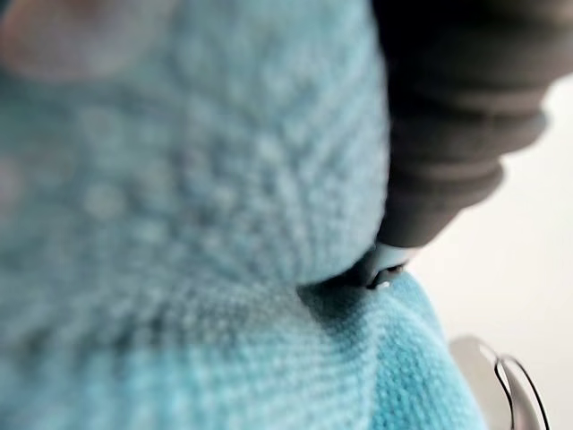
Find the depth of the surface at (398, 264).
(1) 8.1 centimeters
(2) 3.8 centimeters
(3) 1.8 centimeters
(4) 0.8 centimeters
1

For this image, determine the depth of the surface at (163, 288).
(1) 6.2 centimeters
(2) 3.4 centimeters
1

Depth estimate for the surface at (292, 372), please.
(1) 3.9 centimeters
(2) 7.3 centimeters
2

